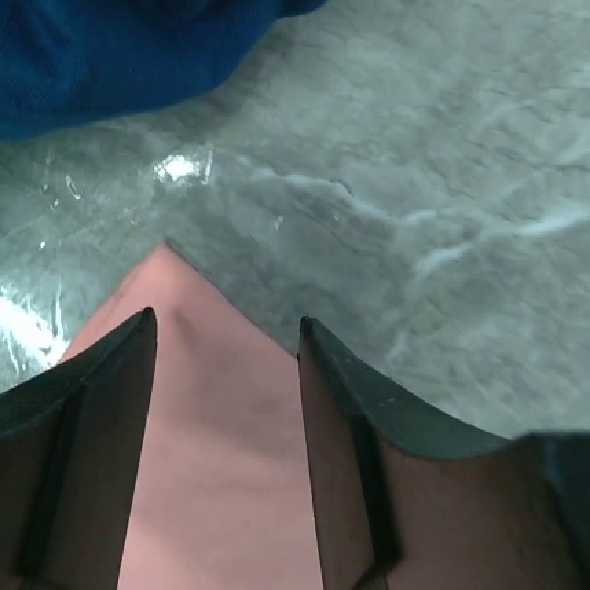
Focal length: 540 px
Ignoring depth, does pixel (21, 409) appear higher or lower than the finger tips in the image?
lower
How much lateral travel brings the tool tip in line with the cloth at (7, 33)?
1.2 inches to the left
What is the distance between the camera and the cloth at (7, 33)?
3.3 inches
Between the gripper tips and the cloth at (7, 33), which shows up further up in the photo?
the cloth at (7, 33)
